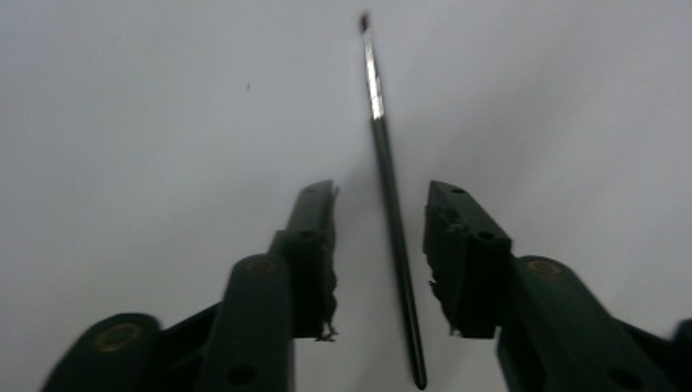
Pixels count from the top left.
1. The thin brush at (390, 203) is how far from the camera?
13.8 cm
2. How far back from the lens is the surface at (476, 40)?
13.3 cm
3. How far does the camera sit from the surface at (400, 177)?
13.8 cm
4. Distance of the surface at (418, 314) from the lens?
14.8 cm
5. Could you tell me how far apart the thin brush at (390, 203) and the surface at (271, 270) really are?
7.7 cm
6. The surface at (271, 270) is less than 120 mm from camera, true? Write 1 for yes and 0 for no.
1
